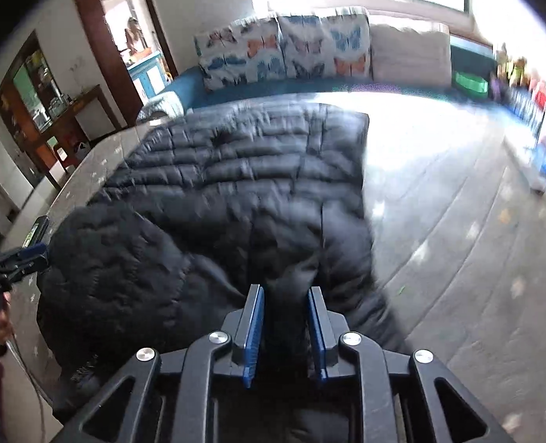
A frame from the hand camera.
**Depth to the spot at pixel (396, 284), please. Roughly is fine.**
Approximately 216 mm.

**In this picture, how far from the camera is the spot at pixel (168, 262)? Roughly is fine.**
198 mm from the camera.

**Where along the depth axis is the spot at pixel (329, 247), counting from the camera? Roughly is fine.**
179 mm or so.

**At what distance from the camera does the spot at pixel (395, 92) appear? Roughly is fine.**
Close to 1114 mm.

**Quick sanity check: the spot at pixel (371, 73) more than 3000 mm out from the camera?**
no

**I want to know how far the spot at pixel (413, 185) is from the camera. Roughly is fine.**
About 287 mm from the camera.

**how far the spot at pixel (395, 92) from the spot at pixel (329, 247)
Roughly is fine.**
Somewhere around 1385 mm.

